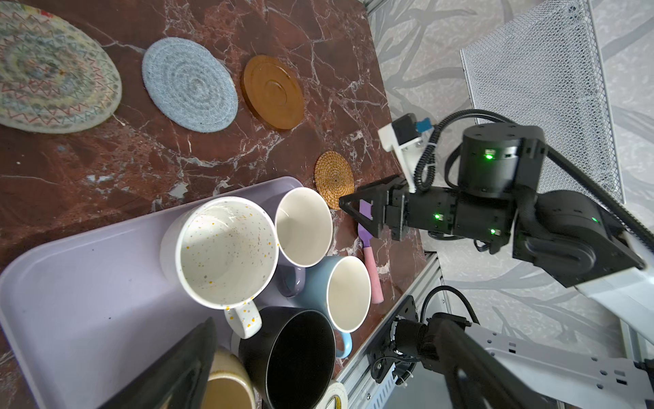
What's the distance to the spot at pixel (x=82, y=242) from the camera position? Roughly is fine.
Maybe 20 cm.

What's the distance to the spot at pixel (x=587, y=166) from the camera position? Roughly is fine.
Maybe 46 cm.

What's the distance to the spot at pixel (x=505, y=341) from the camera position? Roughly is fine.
Maybe 36 cm.

